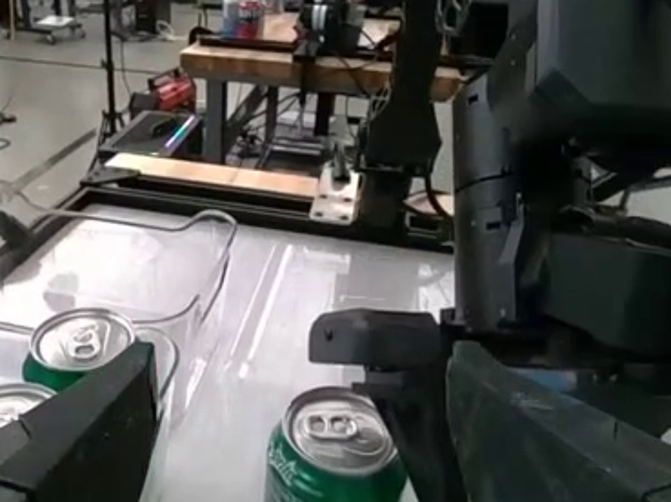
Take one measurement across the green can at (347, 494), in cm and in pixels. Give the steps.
Physical size ≈ 5.9 cm
Opposite edges: (266, 488), (399, 498)
Apparent size = √((399 − 266)² + (498 − 488)²) = 133 px
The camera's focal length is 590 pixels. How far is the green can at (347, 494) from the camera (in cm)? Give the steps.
Distance from the camera = focal length × physical size ÷ apparent size = 590 × 5.9 ÷ 133 = 26.2 cm
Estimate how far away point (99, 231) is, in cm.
67.7
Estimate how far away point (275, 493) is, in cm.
26.8
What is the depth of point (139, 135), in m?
1.986
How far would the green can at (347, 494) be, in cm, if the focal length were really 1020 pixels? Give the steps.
Distance from the camera = focal length × physical size ÷ apparent size = 1020 × 5.9 ÷ 133 = 45.2 cm
